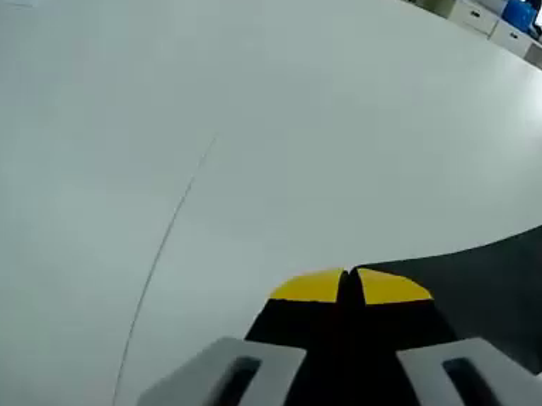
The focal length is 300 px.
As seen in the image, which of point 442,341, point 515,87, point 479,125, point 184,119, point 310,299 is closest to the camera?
point 442,341

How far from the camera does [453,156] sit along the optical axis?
0.763ft

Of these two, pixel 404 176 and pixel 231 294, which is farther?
pixel 404 176

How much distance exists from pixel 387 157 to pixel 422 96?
13.8 cm

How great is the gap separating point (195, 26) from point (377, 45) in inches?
9.87

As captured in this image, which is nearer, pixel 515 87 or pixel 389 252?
pixel 389 252

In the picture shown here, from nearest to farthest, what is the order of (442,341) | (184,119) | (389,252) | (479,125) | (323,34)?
(442,341) < (389,252) < (184,119) < (479,125) < (323,34)

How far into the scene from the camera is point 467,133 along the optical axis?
0.26 metres

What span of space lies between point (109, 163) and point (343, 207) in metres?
0.15

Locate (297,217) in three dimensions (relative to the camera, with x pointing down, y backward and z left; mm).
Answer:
(8, -174, -15)

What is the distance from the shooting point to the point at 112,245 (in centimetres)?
14.3

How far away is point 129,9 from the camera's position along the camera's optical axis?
311mm

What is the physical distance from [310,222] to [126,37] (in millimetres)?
278

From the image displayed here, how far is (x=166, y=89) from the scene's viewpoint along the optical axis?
0.732 feet

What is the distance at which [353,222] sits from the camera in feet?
0.58

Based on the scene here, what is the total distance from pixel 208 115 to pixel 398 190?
0.489 feet

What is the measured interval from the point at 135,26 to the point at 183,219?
0.878ft

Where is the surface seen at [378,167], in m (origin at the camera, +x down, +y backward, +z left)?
(-0.025, -0.209, -0.079)

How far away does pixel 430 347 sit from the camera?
0.06 metres

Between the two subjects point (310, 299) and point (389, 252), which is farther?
point (389, 252)

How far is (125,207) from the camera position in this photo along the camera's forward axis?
15.8 centimetres

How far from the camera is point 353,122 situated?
23.6cm

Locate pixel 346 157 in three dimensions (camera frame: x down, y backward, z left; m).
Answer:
(-0.033, -0.209, -0.054)
